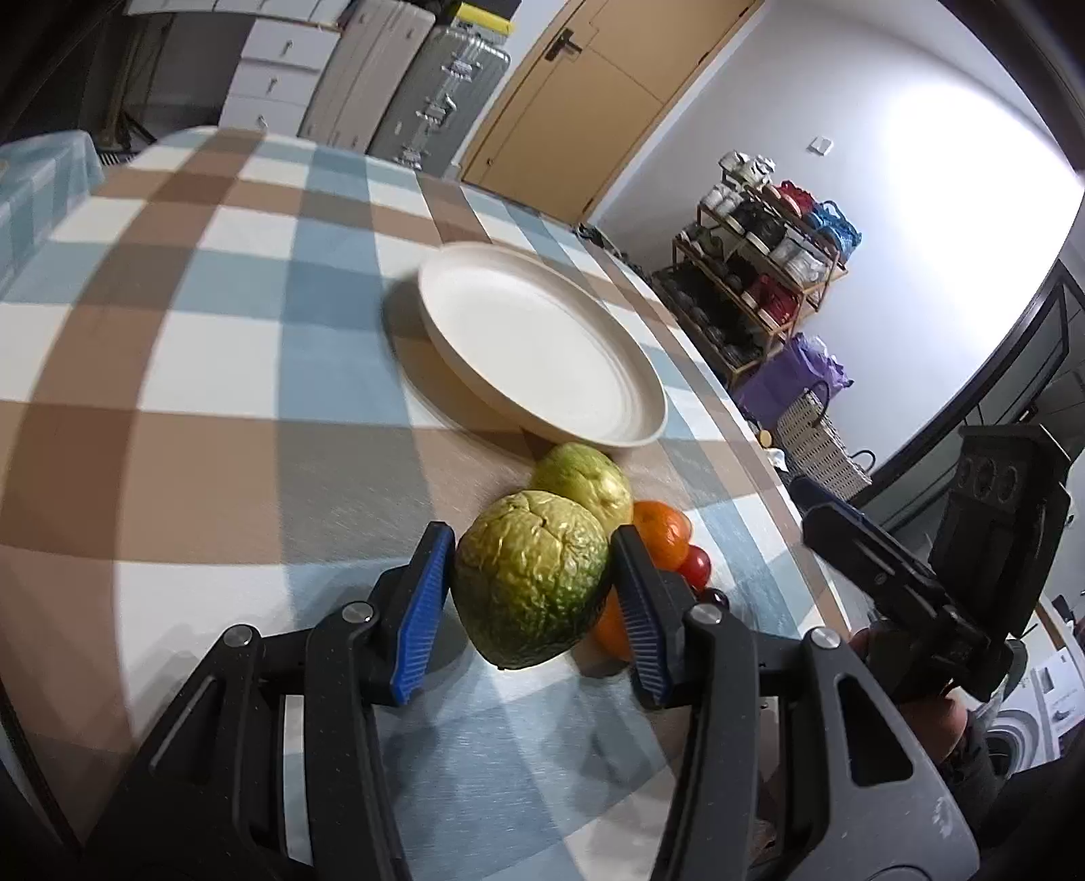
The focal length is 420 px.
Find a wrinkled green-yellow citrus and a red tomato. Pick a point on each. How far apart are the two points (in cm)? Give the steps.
Wrinkled green-yellow citrus: at (532, 587), depth ≈ 9.8 cm
Red tomato: at (695, 565), depth ≈ 17.5 cm
Gap across the image ≈ 7.9 cm
Depth gap = 17.5 − 9.8 = 7.7 cm
Total distance = √(gap across the image² + depth gap²) = √(7.9² + 7.7²) = 11.0 cm
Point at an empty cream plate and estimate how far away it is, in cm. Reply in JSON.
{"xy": [535, 346], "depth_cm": 28.8}
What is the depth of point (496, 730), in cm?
11.7
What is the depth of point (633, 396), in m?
0.32
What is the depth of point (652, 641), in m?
0.07
